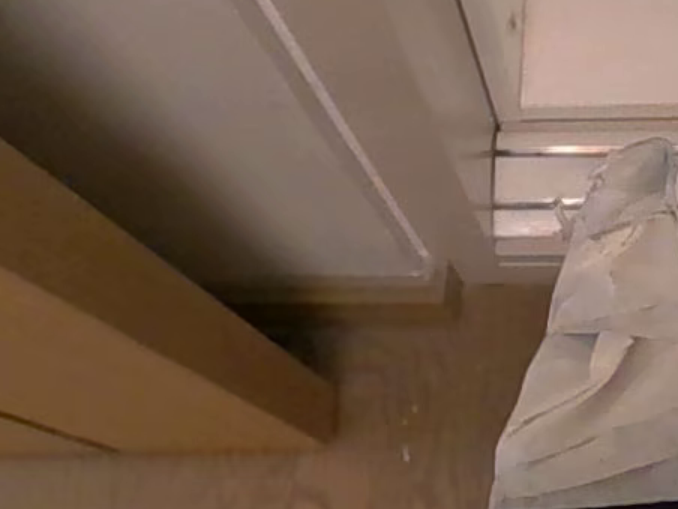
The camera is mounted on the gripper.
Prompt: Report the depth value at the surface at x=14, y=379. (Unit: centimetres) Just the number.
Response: 55.0

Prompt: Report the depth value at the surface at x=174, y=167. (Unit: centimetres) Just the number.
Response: 56.0

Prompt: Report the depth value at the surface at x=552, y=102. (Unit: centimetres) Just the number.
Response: 70.3

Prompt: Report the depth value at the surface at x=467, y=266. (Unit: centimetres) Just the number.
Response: 71.5

